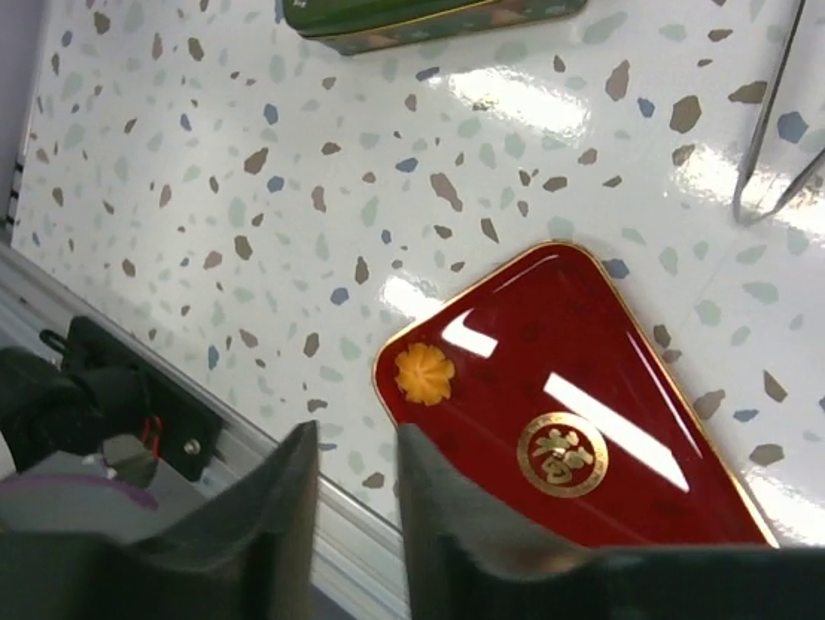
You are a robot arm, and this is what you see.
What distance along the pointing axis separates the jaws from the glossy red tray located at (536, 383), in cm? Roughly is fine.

Around 15 cm to go.

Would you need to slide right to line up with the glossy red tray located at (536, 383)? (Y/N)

Y

